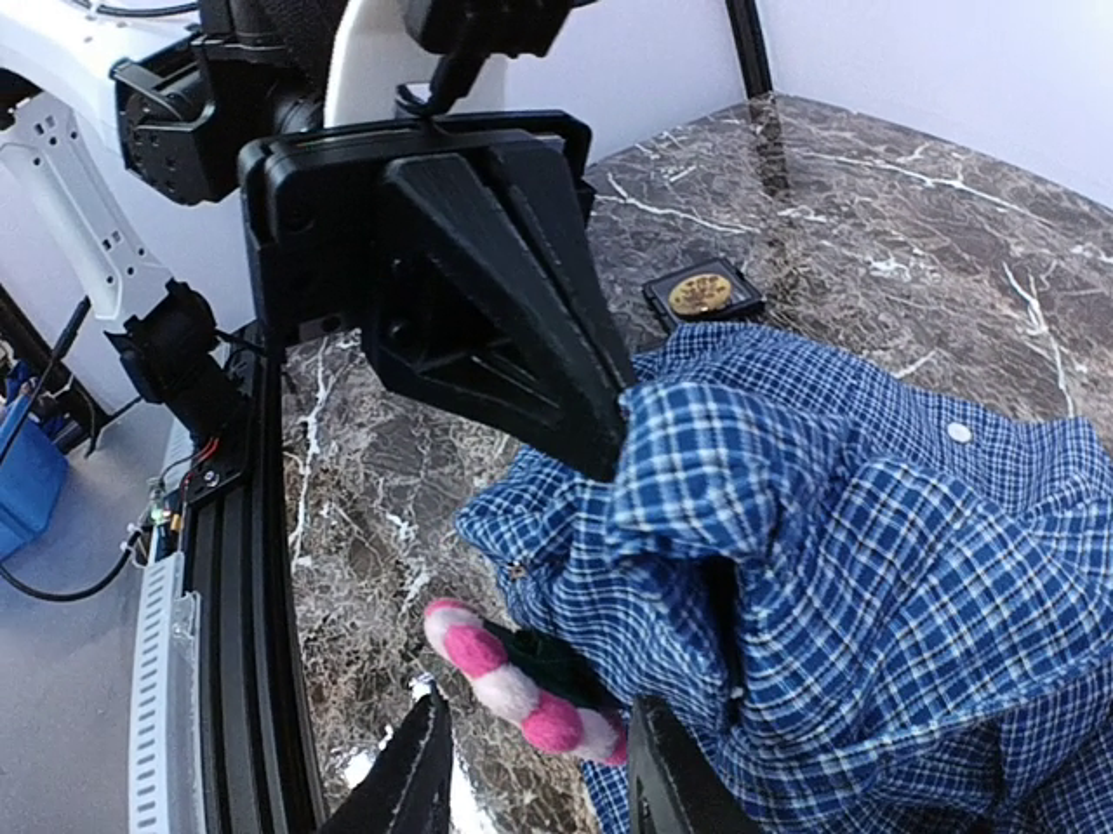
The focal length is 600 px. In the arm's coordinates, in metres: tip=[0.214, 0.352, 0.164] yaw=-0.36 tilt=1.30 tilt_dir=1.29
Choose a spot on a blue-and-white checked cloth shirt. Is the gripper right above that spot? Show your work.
Blue-and-white checked cloth shirt: at (922, 643)
Going straight down, the gripper lands at: (653, 832)
Gap right in the picture ≈ 0.069 m
Gap up in the picture ≈ 0.002 m
Picture right, in the arm's axes = (cos(yaw), sin(yaw)) = (cos(-0.36), sin(-0.36)) = (0.936, -0.352)
Picture up, in the arm's axes = (-sin(yaw), cos(yaw)) = (0.352, 0.936)
Move = gap right × picture right + gap up × picture up = 0.069 × (0.936, -0.352) + 0.002 × (0.352, 0.936) = (0.065, -0.022) m
Goal = tip + move = (0.214, 0.352) + (0.065, -0.022) = (0.279, 0.330) m
Length of the move = √(0.065² + (-0.022)²) = 0.069 m
Lined up (within 0.02 m)? 0.069 ≥ 0.02, so no
